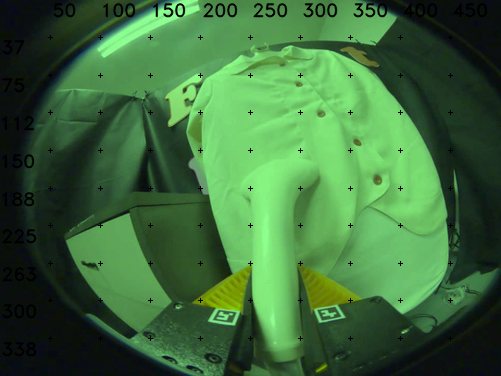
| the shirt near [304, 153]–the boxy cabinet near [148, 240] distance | 0.246m. |
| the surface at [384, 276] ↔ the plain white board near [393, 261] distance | 0.031m. |
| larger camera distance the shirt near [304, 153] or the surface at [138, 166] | The surface at [138, 166]. |
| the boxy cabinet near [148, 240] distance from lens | 0.149m. |
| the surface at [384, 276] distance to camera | 0.164m. |
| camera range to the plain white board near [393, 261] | 0.167m. |
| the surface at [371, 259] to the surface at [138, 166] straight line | 0.903m. |
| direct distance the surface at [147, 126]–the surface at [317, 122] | 0.957m. |
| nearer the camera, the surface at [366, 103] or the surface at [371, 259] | The surface at [371, 259]. |
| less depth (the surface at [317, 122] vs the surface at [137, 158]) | The surface at [317, 122]. |
